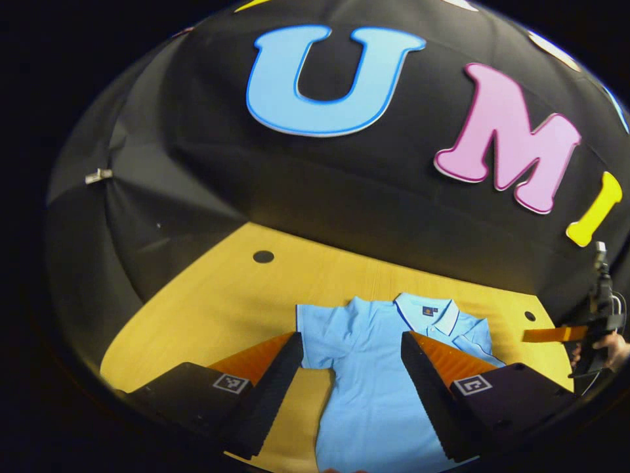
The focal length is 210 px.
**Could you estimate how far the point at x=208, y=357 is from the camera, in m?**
About 0.265 meters.

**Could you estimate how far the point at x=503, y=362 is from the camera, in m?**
About 0.236 meters.

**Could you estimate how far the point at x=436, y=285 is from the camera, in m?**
About 0.504 meters.

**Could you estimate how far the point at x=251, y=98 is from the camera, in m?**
About 0.328 meters.

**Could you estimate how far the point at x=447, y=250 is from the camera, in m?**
About 0.456 meters.

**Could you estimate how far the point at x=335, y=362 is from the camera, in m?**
About 0.287 meters.

